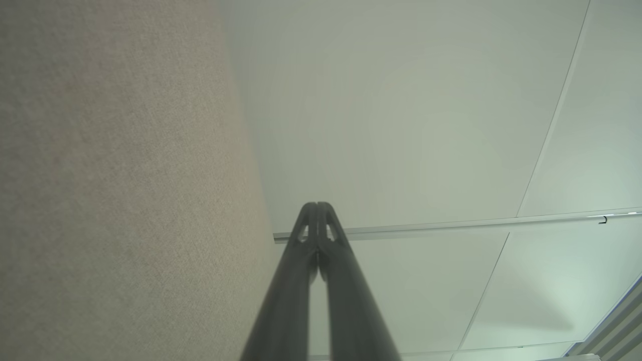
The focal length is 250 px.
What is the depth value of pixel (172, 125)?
22.0 centimeters
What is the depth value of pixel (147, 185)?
18.7 centimeters
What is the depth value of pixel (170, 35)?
22.5 centimeters
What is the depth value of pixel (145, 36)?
19.1 centimeters
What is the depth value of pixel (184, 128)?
23.8 centimeters
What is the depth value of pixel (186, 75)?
24.7 centimeters
